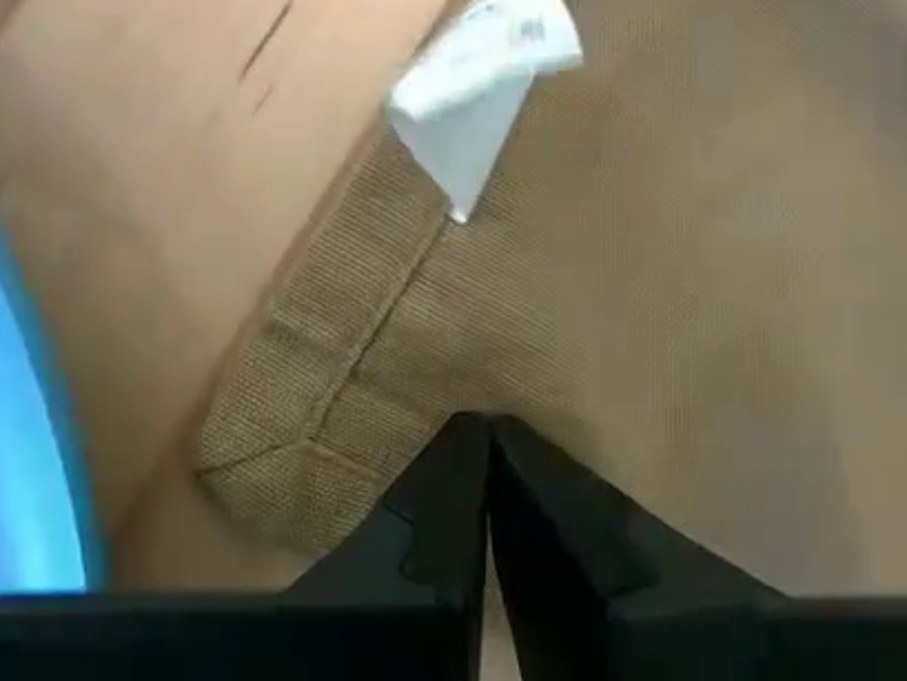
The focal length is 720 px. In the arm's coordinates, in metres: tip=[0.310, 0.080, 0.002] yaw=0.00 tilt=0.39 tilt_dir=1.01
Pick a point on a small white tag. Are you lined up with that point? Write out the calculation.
Small white tag: pixel (511, 43)
Spot straight below the gripper: (484, 440)
Offset right in the image ≈ 0.004 m
Offset up in the image ≈ 0.060 m
Image right, in the arm's axes = (cos(yaw), sin(yaw)) = (cos(0.00), sin(0.00)) = (1.000, 0.000)
Image up, in the arm's axes = (-sin(yaw), cos(yaw)) = (0.000, 1.000)
Move = offset right × image right + offset up × image up = 0.004 × (1.000, 0.000) + 0.060 × (0.000, 1.000) = (0.004, 0.060) m
Target = tip + move = (0.310, 0.080) + (0.004, 0.060) = (0.314, 0.140) m
Distance to move = √(0.004² + 0.060²) = 0.060 m
Lined up (within 0.02 m)? 0.060 ≥ 0.02, so no
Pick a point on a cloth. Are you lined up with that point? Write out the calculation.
Cloth: pixel (772, 285)
Spot straight below the gripper: (484, 440)
Offset right in the image ≈ 0.050 m
Offset up in the image ≈ 0.024 m
Image right, in the arm's axes = (cos(yaw), sin(yaw)) = (cos(0.00), sin(0.00)) = (1.000, 0.000)
Image up, in the arm's axes = (-sin(yaw), cos(yaw)) = (0.000, 1.000)
Move = offset right × image right + offset up × image up = 0.050 × (1.000, 0.000) + 0.024 × (0.000, 1.000) = (0.050, 0.024) m
Target = tip + move = (0.310, 0.080) + (0.050, 0.024) = (0.360, 0.104) m
Distance to move = √(0.050² + 0.024²) = 0.055 m
Lined up (within 0.02 m)? 0.055 ≥ 0.02, so no
